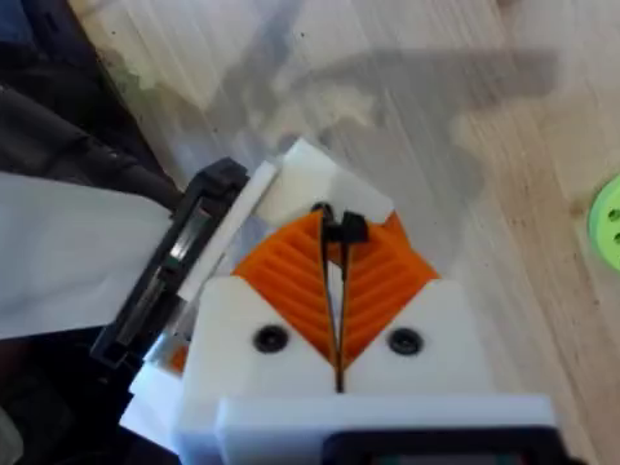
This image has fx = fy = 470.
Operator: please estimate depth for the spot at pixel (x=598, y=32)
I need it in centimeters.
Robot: 32.1 centimeters
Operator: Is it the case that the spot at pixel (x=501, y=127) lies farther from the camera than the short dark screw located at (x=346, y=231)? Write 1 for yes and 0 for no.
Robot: 1
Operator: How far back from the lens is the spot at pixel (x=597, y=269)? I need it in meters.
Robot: 0.369 meters
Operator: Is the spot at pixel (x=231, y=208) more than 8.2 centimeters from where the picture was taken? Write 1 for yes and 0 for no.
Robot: 1
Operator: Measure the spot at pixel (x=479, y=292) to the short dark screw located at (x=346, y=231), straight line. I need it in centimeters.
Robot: 24.7 centimeters
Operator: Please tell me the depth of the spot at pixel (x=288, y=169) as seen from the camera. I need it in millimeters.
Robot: 200 millimeters
